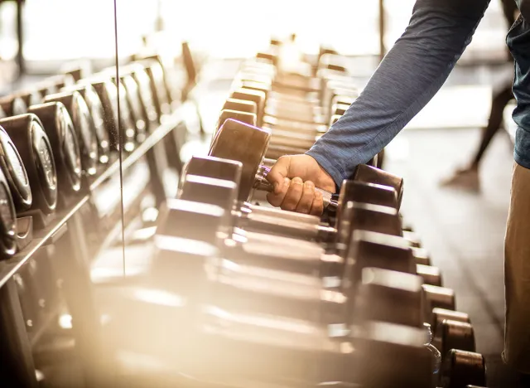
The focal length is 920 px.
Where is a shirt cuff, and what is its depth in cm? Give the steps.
Location: (328, 167)
Opposite edges: (310, 149), (342, 181)
Size in pixels = sqrt((342 - 310)**2 + (181 - 149)**2) = 45 px
Physical size ~ 6.8 cm
Distance from the camera = focal length * physical size / size in pixels = 920 * 6.8 / 45 = 139.0 cm
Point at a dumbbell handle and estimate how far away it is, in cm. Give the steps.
Location: (270, 188)
Opposite edges: (256, 177), (338, 203)
Size in pixels = sqrt((338 - 256)**2 + (203 - 177)**2) = 86 px
Physical size ~ 12.7 cm
Distance from the camera = focal length * physical size / size in pixels = 920 * 12.7 / 86 = 135.9 cm
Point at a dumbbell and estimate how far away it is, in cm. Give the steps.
Location: (251, 259)
Opposite edges: (164, 212), (420, 312)
Size in pixels = sqrt((420 - 164)**2 + (312 - 212)**2) = 275 px
Physical size ~ 32.1 cm
Distance from the camera = focal length * physical size / size in pixels = 920 * 32.1 / 275 = 107.4 cm
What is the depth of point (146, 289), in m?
0.970
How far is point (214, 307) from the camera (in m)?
0.988
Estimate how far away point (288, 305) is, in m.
1.040
